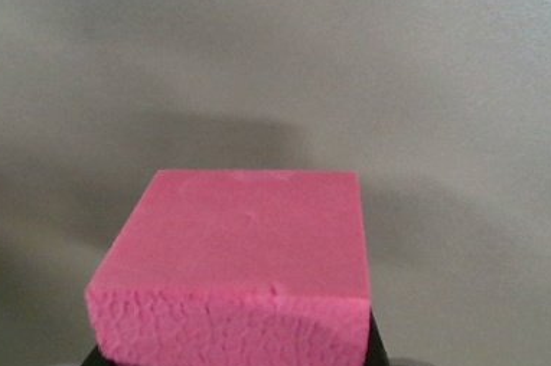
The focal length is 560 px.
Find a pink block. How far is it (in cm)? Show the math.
Position in the image: (230, 287)
Opposite edges: (91, 319), (368, 315)
Span in pixels = sqrt((368 - 91)^2 + (319 - 315)^2) = 277 px
Physical span ≈ 5.9 cm
Depth = focal length * physical span / span in pixels = 560 * 5.9 / 277 = 11.9 cm
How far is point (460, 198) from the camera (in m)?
0.21
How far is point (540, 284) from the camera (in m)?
0.22
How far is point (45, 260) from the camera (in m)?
0.26
